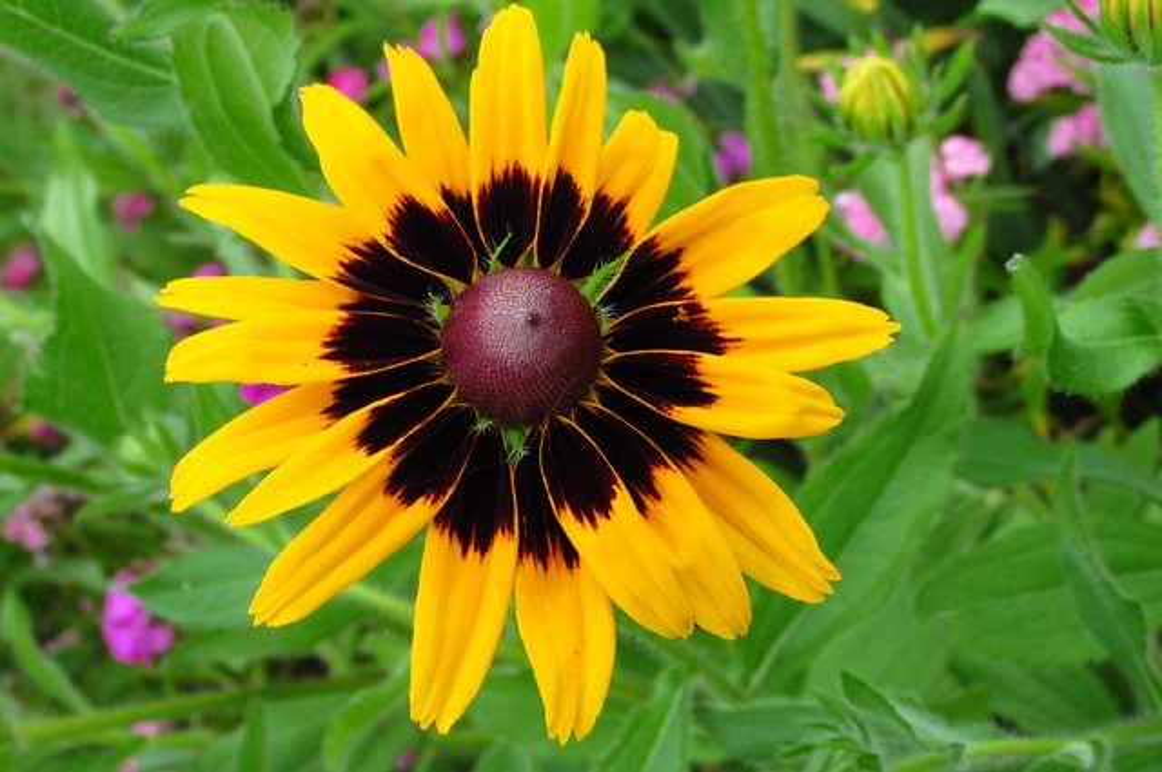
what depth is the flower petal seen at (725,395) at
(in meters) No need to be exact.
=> ~0.25 m
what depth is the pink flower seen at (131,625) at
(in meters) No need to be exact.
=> ~0.42 m
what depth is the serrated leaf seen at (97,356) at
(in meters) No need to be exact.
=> ~0.35 m
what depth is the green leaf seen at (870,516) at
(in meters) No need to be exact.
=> ~0.30 m
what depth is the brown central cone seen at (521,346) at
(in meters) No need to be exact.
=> ~0.25 m
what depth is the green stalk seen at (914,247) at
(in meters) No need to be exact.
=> ~0.33 m
